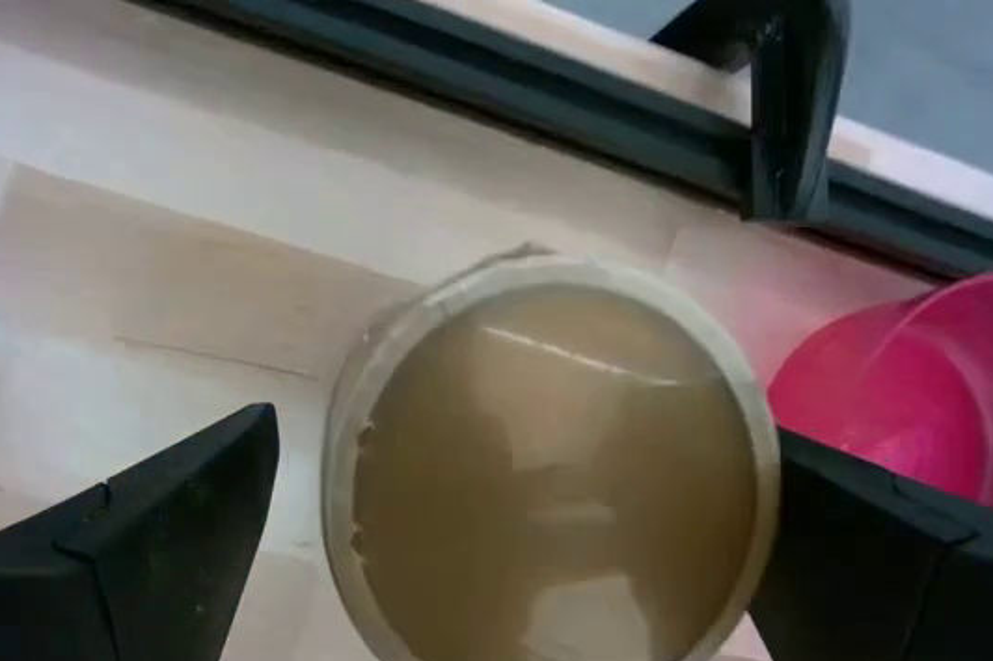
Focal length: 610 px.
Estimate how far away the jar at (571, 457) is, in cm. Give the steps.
Actual span ≈ 5.9 cm
Edge pixels: (323, 457), (777, 457)
Span in the image = 777 - 323 = 454 px
Depth = focal length * actual span / span in the image = 610 * 5.9 / 454 = 7.9 cm
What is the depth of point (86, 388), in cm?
16.8
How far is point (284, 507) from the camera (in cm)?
17.5
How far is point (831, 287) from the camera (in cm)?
20.1
